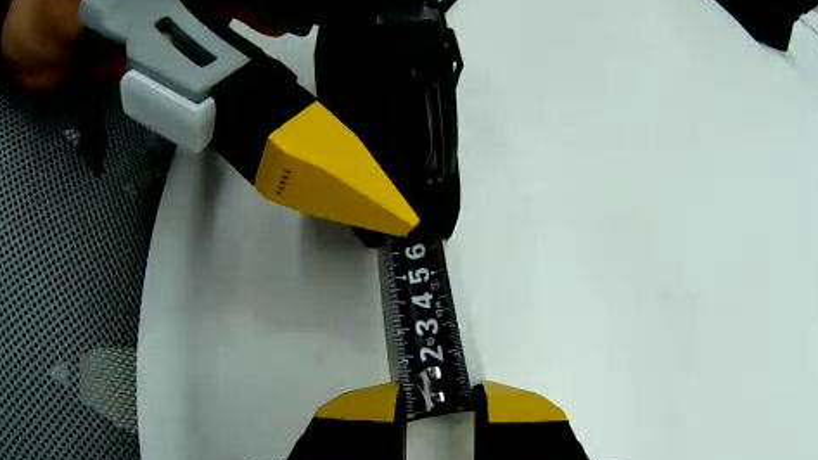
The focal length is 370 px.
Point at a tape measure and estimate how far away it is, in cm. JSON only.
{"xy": [415, 291], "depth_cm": 13.0}
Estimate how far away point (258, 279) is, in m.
0.146
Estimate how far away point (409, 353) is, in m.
0.111
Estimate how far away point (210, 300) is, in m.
0.140
